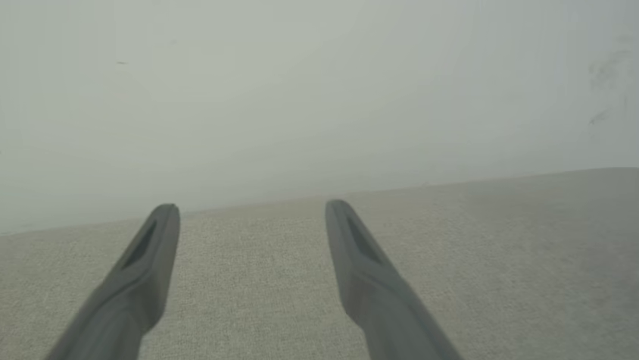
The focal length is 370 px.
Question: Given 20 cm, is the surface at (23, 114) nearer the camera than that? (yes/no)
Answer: No.

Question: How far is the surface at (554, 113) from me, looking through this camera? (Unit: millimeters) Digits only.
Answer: 734

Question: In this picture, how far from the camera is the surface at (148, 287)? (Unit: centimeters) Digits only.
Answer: 7.4

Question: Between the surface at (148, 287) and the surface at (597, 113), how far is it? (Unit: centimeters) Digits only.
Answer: 90.3

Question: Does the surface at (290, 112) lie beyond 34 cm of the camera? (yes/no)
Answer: Yes.

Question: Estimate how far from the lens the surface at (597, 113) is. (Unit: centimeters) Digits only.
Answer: 76.3

